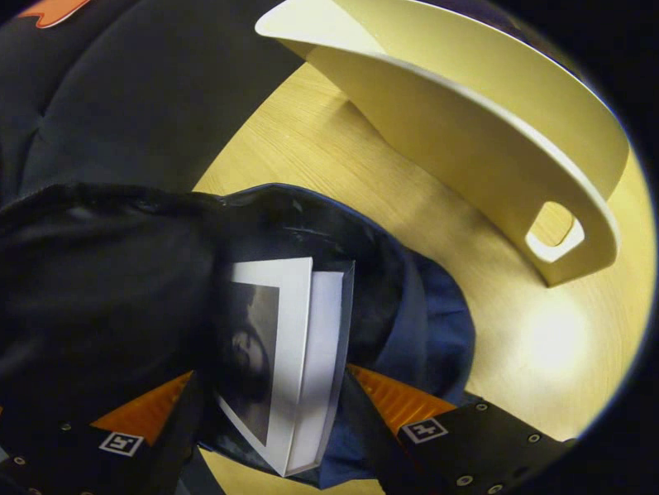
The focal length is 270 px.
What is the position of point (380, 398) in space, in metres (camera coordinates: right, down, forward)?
(0.027, 0.072, 0.099)

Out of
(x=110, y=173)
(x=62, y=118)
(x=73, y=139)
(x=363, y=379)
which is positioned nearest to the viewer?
(x=363, y=379)

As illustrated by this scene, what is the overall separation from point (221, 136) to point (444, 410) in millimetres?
467

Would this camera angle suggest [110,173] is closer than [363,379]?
No

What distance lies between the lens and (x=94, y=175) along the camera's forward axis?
0.271m

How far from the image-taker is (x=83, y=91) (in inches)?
6.31

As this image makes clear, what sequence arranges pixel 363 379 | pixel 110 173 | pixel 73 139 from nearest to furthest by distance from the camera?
pixel 363 379, pixel 73 139, pixel 110 173

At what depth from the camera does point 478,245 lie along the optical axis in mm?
200

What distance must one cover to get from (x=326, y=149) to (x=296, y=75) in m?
0.205

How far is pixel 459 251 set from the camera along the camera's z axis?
0.682 ft

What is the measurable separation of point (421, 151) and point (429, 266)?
10.3 centimetres

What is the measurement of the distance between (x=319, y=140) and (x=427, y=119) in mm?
199

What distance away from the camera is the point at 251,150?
369mm

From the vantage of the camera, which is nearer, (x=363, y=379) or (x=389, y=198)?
(x=363, y=379)

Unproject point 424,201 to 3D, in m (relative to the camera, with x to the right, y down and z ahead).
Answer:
(0.089, -0.047, 0.232)

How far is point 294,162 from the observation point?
32.2 cm

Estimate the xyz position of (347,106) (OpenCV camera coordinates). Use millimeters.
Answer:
(36, -199, 295)

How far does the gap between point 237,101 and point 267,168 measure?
0.484 ft

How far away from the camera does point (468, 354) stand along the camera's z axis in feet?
0.562

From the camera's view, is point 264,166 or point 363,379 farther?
point 264,166

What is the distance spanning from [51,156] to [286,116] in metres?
0.350

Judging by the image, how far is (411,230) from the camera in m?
0.234

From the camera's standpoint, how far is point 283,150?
0.336 m
